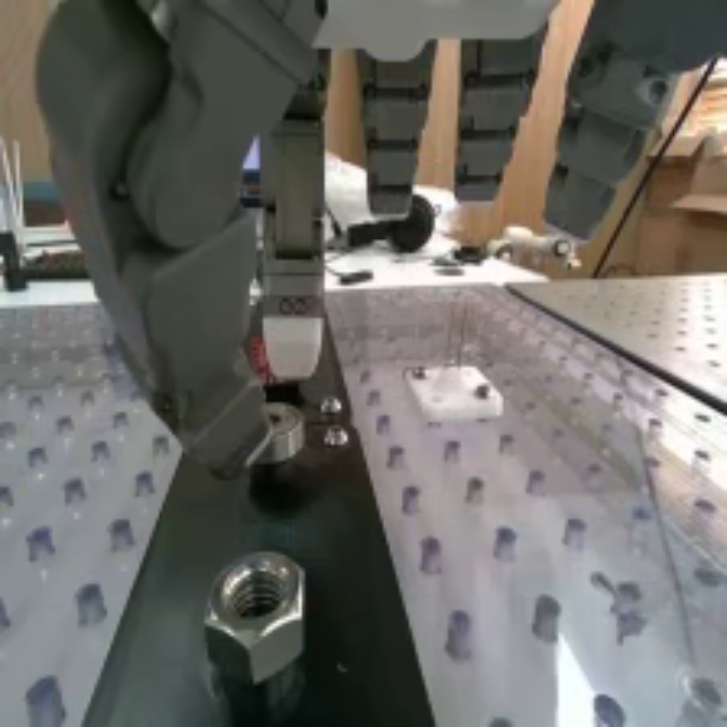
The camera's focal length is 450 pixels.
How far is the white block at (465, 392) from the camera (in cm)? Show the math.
True size ≈ 4.0 cm
Edges: (413, 392), (498, 392)
Size in the image = 498 - 413 = 85 px
Distance = focal length · true size / size in the image = 450 · 4.0 / 85 = 21.2 cm
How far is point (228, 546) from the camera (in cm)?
12.6
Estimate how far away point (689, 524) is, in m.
0.145
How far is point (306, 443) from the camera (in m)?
0.172
